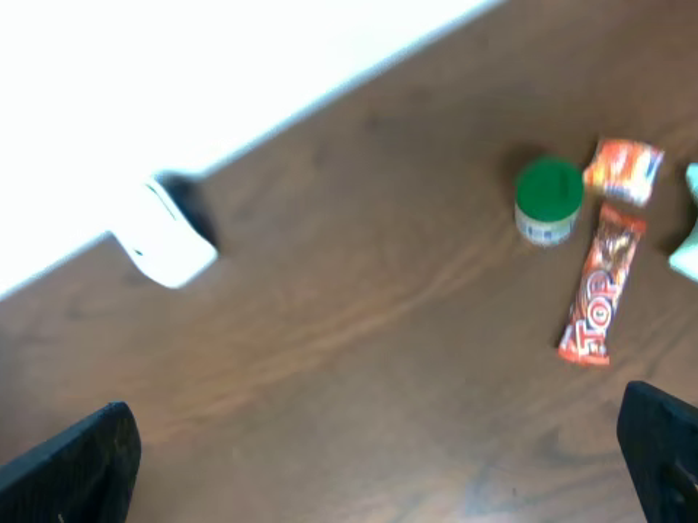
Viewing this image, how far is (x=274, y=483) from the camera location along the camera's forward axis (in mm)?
548

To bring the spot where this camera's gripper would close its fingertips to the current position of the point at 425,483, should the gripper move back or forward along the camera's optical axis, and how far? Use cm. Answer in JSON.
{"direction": "forward", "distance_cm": 40.1}

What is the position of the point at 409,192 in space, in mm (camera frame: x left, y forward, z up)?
(-80, 616, 90)

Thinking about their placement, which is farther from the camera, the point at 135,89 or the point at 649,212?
the point at 135,89

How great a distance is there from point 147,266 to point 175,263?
35 mm

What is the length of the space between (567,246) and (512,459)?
242 mm

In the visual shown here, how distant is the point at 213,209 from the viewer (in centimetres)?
70.9

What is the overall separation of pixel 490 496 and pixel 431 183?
0.368m

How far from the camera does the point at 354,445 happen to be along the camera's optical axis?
0.533 metres

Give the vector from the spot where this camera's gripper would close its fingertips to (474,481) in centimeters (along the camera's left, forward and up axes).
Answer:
(-12.7, 38.7, -19.3)

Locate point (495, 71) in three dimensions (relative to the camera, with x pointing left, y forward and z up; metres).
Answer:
(-0.201, 0.635, 0.260)

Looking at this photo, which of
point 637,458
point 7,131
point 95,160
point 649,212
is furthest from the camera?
point 95,160

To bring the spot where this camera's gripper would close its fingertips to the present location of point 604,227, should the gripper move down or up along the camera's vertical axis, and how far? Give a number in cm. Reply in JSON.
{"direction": "up", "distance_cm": 7.3}

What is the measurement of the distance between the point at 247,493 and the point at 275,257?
292 millimetres

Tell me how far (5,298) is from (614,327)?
894 mm

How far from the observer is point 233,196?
70.6cm

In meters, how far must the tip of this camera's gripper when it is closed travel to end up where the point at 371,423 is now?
0.465

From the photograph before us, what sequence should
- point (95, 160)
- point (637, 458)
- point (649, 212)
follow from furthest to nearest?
point (95, 160) → point (649, 212) → point (637, 458)

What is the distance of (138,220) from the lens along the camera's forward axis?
64.2 centimetres

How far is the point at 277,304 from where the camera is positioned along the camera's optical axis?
24.54 inches

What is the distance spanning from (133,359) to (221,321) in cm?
14.4

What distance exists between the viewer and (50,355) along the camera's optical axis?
28.25 inches

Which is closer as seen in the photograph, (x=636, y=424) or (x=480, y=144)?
(x=636, y=424)

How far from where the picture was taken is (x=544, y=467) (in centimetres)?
46.6

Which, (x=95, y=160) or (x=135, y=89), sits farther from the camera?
(x=95, y=160)

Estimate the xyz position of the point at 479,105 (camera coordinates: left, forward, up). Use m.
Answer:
(-0.175, 0.626, 0.210)

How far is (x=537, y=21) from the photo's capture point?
2.102ft
